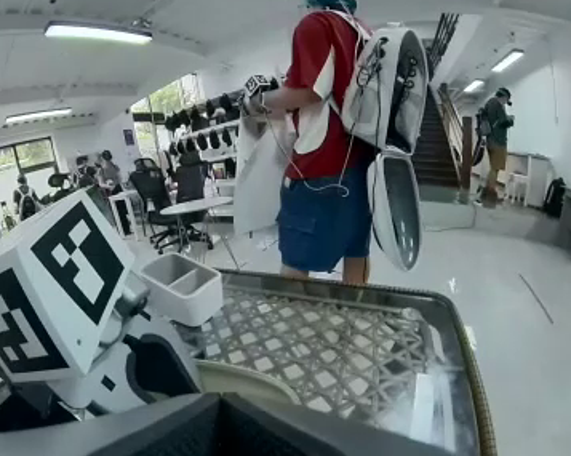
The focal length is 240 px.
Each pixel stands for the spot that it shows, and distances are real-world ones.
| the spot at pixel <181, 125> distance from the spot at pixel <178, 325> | 383 centimetres. |
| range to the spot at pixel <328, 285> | 45 centimetres. |
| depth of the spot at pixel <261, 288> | 46 centimetres. |
